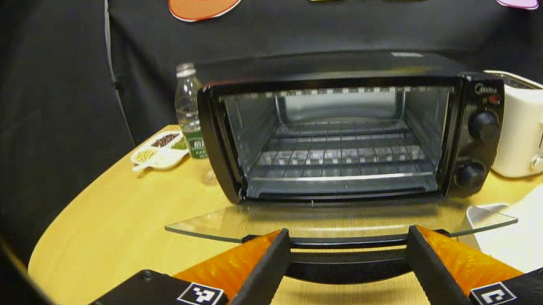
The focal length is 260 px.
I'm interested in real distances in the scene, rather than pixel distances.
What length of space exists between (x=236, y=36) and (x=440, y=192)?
652 mm

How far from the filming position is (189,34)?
0.65 metres

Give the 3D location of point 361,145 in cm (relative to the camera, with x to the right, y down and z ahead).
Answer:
(13.7, -1.2, 36.7)

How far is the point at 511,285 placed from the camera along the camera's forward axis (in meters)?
0.05

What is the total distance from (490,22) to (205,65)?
0.84 m

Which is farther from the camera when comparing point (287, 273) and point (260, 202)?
point (260, 202)

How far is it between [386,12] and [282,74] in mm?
499

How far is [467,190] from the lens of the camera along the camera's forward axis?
0.23 meters

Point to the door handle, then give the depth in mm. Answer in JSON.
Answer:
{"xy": [347, 257], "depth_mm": 137}

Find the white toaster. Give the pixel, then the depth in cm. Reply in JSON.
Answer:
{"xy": [527, 132], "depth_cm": 20.5}

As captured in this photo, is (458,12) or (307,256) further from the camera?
(458,12)

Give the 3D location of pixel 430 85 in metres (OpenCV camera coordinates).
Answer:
(0.148, -0.073, 0.195)

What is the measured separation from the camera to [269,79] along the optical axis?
0.772 feet

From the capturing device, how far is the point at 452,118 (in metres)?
0.20

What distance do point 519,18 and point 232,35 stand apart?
2.790 ft

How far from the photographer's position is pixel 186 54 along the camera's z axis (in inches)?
26.86

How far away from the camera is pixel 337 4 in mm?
537

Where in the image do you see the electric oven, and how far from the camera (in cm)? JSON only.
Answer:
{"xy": [355, 132], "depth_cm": 40.7}

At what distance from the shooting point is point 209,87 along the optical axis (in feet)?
0.83

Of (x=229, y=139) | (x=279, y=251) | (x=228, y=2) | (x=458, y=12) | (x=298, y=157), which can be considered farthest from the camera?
(x=228, y=2)

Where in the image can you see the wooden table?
(111, 222)
